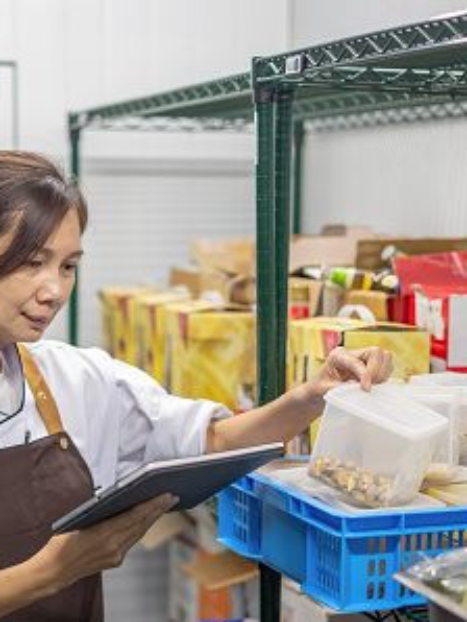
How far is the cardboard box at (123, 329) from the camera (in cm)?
394.9
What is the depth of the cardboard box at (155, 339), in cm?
349.3
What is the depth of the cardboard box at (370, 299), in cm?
271.1
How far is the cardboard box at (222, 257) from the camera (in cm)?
374.8
